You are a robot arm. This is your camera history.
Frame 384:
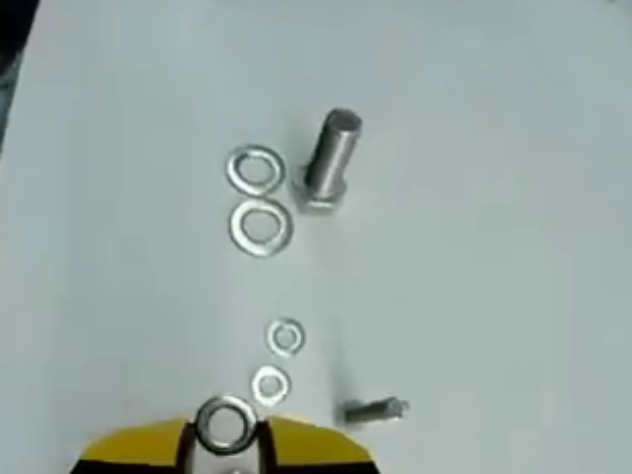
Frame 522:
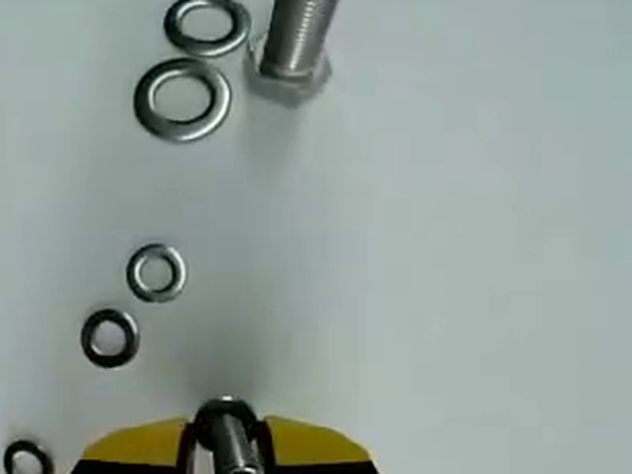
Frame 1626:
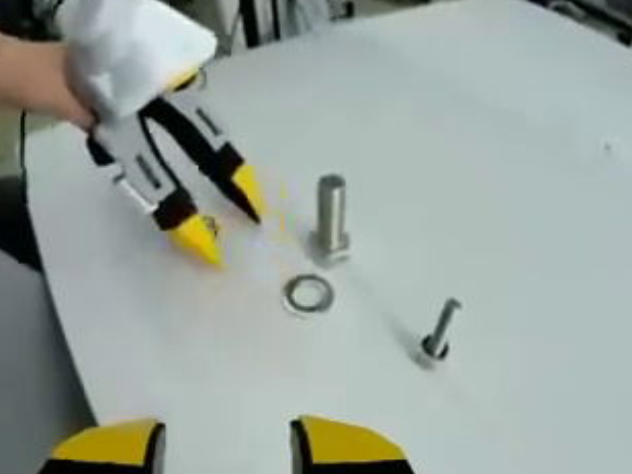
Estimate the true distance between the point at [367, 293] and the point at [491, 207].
6.1 inches

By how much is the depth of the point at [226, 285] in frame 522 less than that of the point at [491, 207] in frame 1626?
9.2 inches

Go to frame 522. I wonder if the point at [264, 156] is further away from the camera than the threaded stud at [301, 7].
yes

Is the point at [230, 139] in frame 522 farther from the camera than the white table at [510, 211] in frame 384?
no

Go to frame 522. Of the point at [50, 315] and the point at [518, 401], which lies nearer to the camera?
the point at [50, 315]

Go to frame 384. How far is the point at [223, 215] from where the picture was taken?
9.7 inches

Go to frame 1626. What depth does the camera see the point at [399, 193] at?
15.1 inches

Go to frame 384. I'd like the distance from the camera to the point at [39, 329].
7.5 inches

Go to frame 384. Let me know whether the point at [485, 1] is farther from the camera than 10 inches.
yes

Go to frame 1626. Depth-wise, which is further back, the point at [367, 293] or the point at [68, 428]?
the point at [367, 293]

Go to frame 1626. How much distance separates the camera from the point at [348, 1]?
93.4 inches

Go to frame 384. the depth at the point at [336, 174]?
9.3 inches

